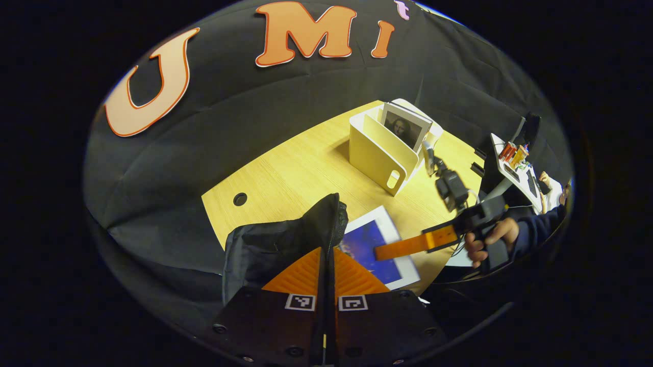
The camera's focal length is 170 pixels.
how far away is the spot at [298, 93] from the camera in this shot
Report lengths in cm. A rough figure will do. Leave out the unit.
49
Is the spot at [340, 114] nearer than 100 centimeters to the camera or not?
yes
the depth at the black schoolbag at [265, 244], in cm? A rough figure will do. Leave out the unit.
36
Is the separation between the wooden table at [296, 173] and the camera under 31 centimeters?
no
